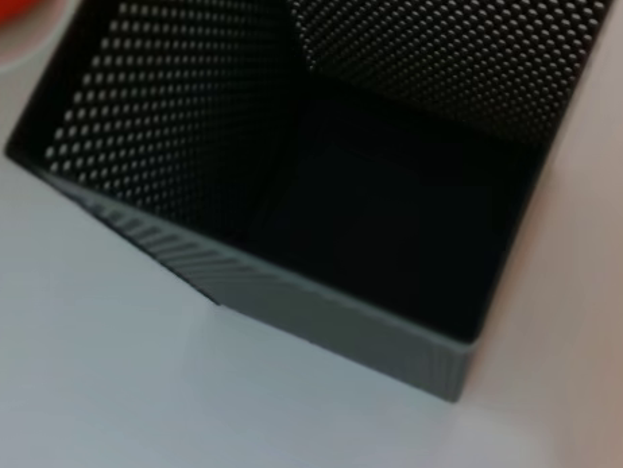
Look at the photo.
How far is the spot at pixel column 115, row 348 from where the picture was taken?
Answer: about 0.222 metres
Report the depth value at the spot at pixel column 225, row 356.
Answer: about 0.217 metres
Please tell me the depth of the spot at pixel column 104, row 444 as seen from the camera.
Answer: about 0.215 metres
